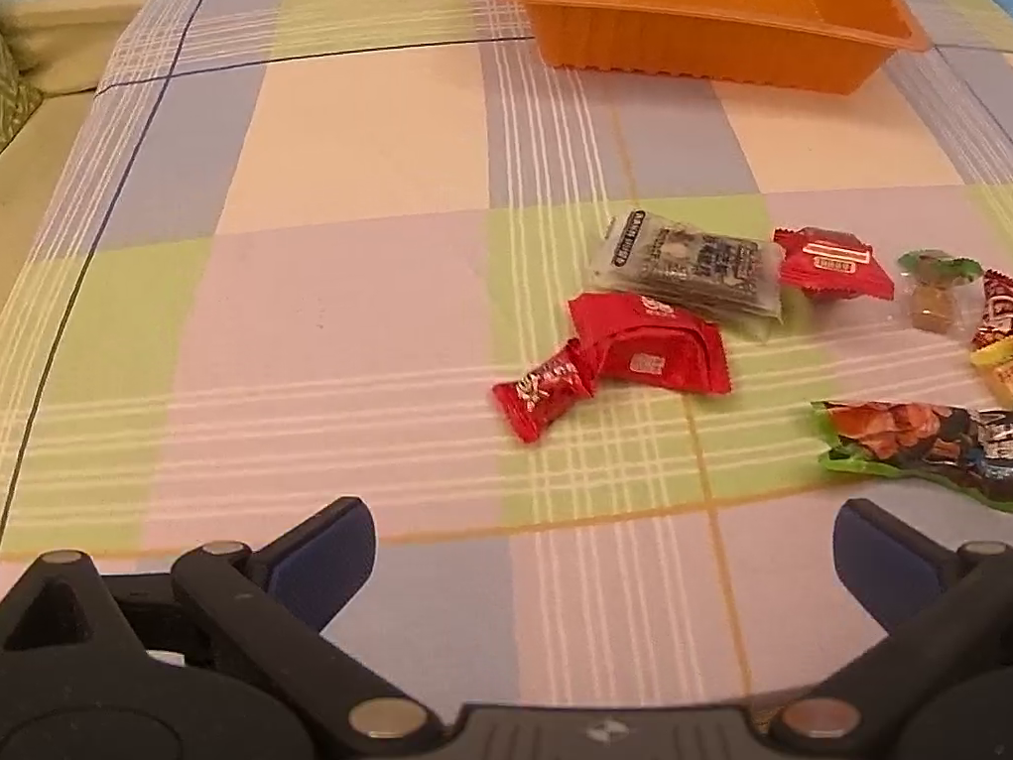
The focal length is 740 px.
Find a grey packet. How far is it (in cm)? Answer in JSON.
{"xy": [686, 270], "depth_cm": 32.5}
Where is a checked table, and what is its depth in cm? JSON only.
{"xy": [328, 176], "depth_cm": 37.9}
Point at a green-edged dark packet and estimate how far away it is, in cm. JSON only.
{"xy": [939, 453], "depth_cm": 27.6}
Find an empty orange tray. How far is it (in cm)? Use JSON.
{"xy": [705, 42], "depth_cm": 43.1}
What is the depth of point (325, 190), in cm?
37.1
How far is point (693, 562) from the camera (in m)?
0.262
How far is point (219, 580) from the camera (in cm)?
8.3
